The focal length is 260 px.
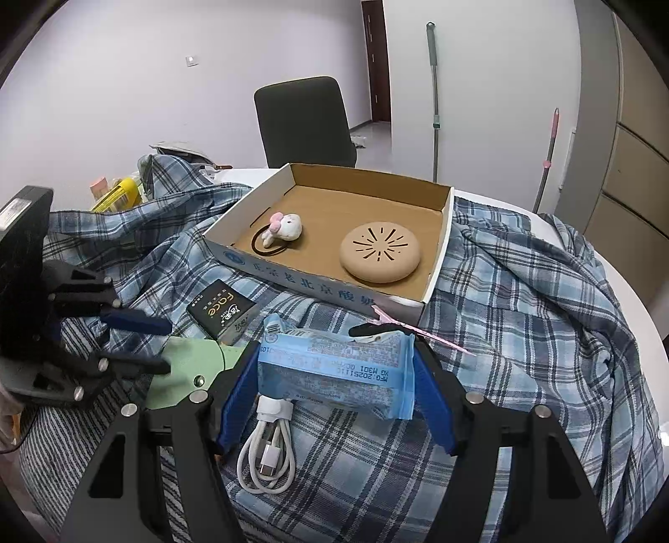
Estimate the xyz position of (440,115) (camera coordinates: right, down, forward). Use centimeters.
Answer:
(52.8, -80.2, 99.1)

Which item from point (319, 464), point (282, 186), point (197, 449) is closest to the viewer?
point (197, 449)

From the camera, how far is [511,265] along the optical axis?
228 millimetres

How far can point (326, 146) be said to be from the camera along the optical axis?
1030 mm

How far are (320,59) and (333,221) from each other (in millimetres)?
3022

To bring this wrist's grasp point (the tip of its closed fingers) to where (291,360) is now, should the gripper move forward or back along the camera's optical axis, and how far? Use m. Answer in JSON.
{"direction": "back", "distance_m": 0.025}

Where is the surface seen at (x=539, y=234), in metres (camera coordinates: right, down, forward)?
(0.296, -0.065, 0.277)

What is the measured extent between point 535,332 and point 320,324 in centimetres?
20.5

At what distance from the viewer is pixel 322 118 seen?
91.0 centimetres

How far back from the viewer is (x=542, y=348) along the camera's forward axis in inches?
6.57

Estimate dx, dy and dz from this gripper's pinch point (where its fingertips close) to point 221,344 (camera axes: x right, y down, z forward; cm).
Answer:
(-9.0, 1.5, 5.7)

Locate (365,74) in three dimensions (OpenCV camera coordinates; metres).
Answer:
(0.495, -3.122, 2.969)

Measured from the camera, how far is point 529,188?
3.157ft

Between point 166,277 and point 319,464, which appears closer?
point 319,464

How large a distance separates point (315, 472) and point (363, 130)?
3910 millimetres

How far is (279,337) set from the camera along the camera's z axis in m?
0.110

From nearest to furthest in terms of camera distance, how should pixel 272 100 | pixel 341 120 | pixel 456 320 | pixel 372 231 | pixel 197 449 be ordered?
pixel 197 449 < pixel 456 320 < pixel 372 231 < pixel 272 100 < pixel 341 120

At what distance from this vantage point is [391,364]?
0.333 feet

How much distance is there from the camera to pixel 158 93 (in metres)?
1.021

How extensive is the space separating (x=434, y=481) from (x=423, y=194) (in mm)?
304

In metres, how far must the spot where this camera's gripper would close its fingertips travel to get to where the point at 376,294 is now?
0.071

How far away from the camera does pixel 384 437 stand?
0.485 feet

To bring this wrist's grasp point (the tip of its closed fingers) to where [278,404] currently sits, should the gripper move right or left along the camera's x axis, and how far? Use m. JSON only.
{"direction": "left", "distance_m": 0.037}

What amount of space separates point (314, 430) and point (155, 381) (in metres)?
0.132

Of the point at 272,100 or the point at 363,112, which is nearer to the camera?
the point at 272,100

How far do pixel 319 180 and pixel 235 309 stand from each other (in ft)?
0.781

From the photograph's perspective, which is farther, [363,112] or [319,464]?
[363,112]
